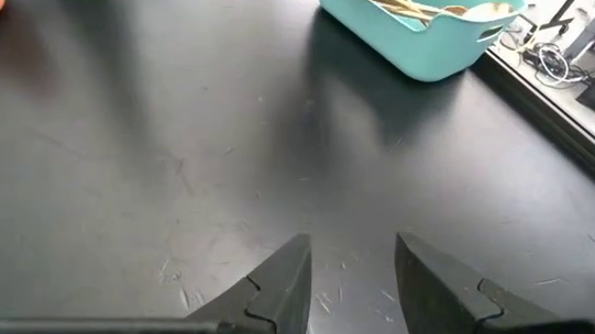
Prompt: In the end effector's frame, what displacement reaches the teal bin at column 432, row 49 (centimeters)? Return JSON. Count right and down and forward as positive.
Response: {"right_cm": 9.6, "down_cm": -5.9, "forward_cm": 26.8}

